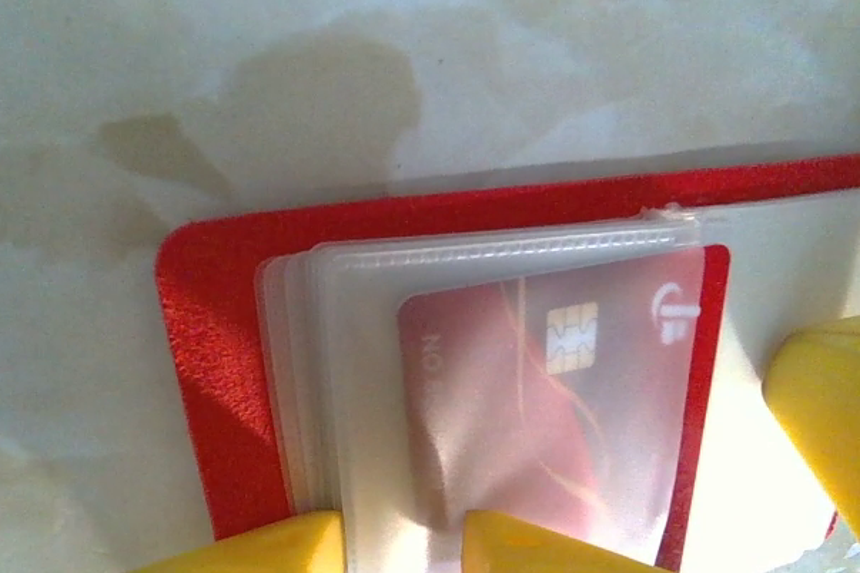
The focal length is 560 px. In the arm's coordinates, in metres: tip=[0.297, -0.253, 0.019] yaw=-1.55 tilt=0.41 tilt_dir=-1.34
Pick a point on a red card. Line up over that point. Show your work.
Red card: pixel (546, 399)
Where the gripper would land: (399, 537)
Error right in the picture ~ 0.023 m
Error up in the picture ~ 0.024 m
Picture right, in the arm's axes = (cos(yaw), sin(yaw)) = (cos(-1.55), sin(-1.55)) = (0.021, -1.000)
Picture up, in the arm's axes = (-sin(yaw), cos(yaw)) = (1.000, 0.021)
Move = error right * picture right + error up * picture up = 0.023 * (0.021, -1.000) + 0.024 * (1.000, 0.021) = (0.024, -0.022) m
Target = tip + move = (0.297, -0.253) + (0.024, -0.022) = (0.321, -0.275) m
Distance to move = sqrt(0.024**2 + (-0.022)**2) = 0.033 m
Lined up before the move (within 0.02 m)? 0.033 >= 0.02, so no
